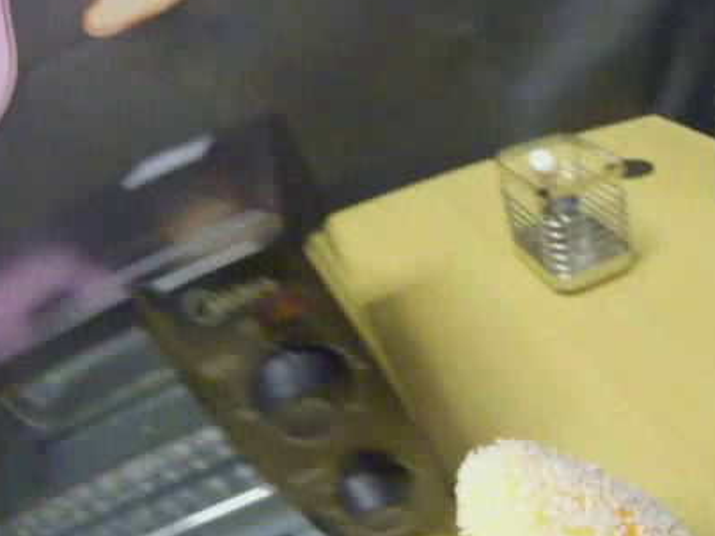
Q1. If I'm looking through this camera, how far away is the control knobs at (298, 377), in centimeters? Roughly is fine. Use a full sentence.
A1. The range from the camera to the control knobs at (298, 377) is 19 centimeters.

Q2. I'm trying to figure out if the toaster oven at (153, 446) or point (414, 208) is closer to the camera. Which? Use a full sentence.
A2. Checking the toaster oven at (153, 446) against point (414, 208), the one with less depth is the toaster oven at (153, 446).

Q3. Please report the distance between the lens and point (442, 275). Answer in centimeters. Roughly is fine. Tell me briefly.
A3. The camera sees point (442, 275) at a depth of 50 centimeters.

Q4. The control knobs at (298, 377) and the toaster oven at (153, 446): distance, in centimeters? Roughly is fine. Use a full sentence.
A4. The distance from the control knobs at (298, 377) to the toaster oven at (153, 446) is 20 centimeters.

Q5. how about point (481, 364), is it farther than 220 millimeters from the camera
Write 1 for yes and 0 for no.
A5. 1

